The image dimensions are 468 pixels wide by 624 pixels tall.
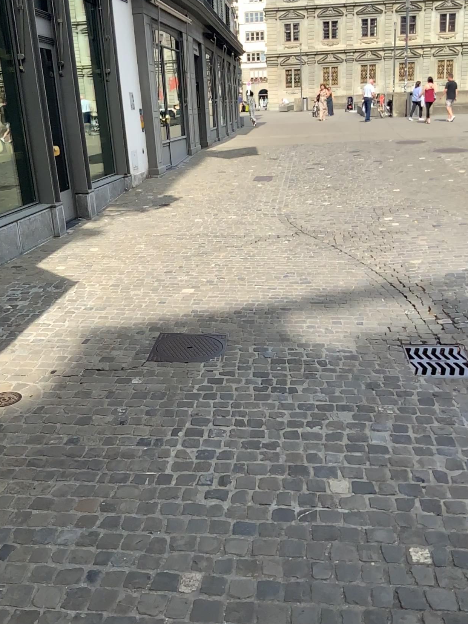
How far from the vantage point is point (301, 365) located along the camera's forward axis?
154 inches

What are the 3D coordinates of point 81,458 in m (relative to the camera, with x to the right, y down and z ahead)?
(-0.73, 0.70, 2.90)

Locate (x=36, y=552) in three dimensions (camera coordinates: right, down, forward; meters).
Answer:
(-0.75, 0.91, 2.30)

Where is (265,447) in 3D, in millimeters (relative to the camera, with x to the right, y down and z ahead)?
(155, 670, 2988)

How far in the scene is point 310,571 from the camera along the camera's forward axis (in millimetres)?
2174

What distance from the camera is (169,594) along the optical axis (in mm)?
2081

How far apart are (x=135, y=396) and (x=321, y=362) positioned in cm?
124

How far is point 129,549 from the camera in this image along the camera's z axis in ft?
7.57

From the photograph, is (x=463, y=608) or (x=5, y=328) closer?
(x=463, y=608)

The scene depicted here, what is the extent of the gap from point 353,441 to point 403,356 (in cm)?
118

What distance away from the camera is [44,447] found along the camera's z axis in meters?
3.00

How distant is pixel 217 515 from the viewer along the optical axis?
250cm

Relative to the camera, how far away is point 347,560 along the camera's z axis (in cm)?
222

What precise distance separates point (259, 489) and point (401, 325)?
7.61ft

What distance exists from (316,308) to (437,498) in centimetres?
252

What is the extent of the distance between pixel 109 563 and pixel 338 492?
1.00 m

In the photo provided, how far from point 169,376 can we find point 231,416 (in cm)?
63

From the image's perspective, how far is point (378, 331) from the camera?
446 centimetres

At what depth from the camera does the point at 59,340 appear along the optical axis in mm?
4316
